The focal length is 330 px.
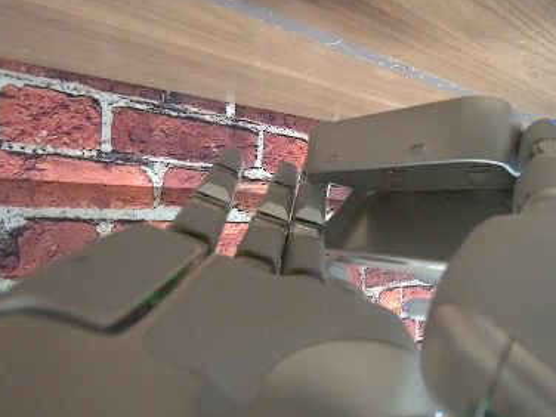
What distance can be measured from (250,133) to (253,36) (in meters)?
0.251

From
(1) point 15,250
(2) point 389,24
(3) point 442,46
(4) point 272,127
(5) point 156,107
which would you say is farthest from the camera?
(4) point 272,127

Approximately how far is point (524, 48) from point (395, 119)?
0.219m

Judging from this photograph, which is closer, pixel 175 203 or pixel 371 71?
pixel 371 71

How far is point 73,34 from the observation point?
12.54 inches

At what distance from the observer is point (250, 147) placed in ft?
1.733

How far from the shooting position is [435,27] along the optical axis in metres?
0.224

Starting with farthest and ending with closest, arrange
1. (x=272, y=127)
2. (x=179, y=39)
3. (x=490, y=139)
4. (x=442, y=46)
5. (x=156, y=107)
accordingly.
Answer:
(x=272, y=127)
(x=156, y=107)
(x=179, y=39)
(x=442, y=46)
(x=490, y=139)

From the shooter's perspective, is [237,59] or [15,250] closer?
[237,59]

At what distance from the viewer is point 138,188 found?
0.463 metres

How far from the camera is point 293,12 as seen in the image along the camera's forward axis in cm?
23.2

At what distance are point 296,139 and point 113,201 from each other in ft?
0.898

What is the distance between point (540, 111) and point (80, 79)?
0.603 meters

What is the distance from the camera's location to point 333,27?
0.246 m

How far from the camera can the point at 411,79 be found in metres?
0.335

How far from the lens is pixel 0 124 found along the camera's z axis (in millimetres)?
404

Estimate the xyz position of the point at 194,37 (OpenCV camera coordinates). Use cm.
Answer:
(-6.6, -13.3, 29.6)

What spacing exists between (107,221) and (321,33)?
331 mm

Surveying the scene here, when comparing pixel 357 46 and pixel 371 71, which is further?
pixel 371 71

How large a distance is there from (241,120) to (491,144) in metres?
0.454

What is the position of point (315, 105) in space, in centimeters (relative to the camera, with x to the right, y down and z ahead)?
(5.9, -14.2, 48.8)

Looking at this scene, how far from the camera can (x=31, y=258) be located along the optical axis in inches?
16.57

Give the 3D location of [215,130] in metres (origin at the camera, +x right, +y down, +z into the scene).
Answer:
(-0.084, -0.104, 0.502)
